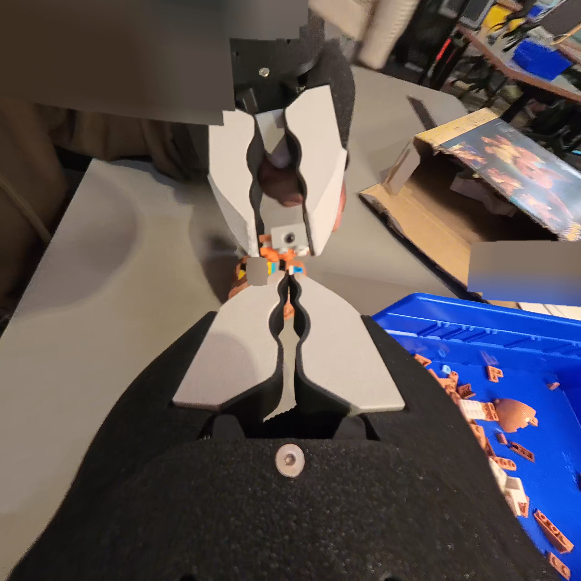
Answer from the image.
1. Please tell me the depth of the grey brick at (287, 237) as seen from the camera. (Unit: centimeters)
It's roughly 12.0 cm from the lens.
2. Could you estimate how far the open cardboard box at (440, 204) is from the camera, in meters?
The camera is 0.412 m from the open cardboard box at (440, 204).
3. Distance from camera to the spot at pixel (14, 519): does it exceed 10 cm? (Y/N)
Y
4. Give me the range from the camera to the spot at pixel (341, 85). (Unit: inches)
Estimated at 5.3 in.
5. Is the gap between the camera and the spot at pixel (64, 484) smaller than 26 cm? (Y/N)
Y
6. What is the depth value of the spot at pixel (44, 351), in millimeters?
Its depth is about 187 mm.
